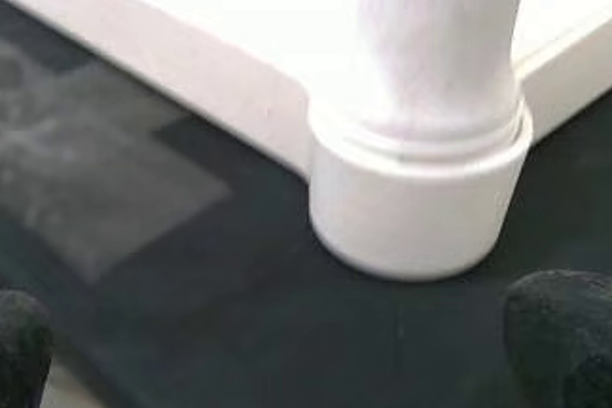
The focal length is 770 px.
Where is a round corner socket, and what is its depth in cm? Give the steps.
Pixel: (421, 221)
Endpoints: (309, 195), (512, 191)
Apparent size = √((512 − 309)² + (195 − 191)²) = 203 px
Real size ≈ 5.4 cm
Distance = focal length × real size / apparent size = 770 × 5.4 / 203 = 20.5 cm
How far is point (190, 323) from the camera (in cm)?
19.8
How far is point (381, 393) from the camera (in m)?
0.18
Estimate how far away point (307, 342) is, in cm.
19.1
